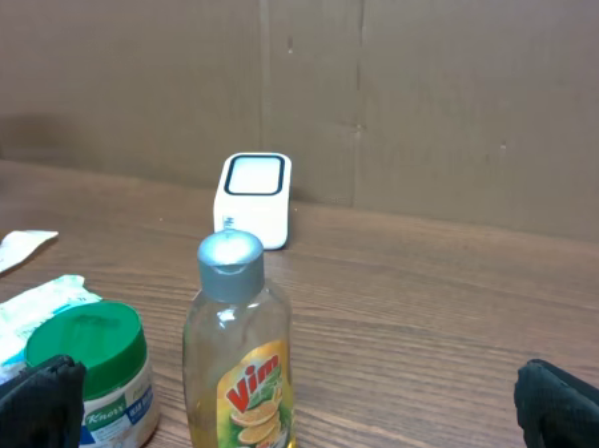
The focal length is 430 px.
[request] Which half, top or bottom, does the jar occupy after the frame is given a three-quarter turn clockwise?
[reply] bottom
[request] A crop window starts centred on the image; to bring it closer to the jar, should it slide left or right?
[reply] left
